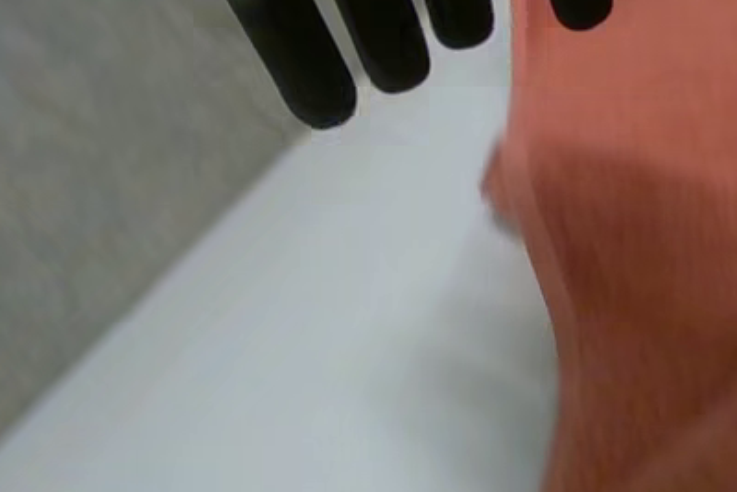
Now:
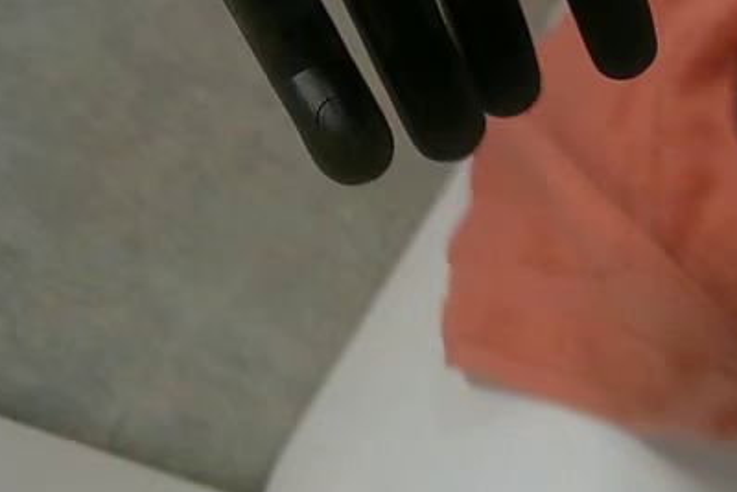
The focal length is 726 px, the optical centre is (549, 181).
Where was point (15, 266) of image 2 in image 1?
out of view
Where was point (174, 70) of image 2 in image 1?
out of view
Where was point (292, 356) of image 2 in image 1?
out of view
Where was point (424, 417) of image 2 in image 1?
out of view
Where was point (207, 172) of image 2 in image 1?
out of view
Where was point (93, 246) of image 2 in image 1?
out of view
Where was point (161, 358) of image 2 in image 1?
out of view
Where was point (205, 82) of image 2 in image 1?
out of view
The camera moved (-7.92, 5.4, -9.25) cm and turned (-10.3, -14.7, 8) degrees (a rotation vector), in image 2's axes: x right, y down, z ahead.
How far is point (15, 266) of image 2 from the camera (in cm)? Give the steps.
Match in image 1: out of view, so can't triangulate
Depth by eye ≈ 56.9 cm
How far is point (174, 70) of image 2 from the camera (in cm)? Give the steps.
Match in image 1: out of view, so can't triangulate
Depth by eye ≈ 59.4 cm
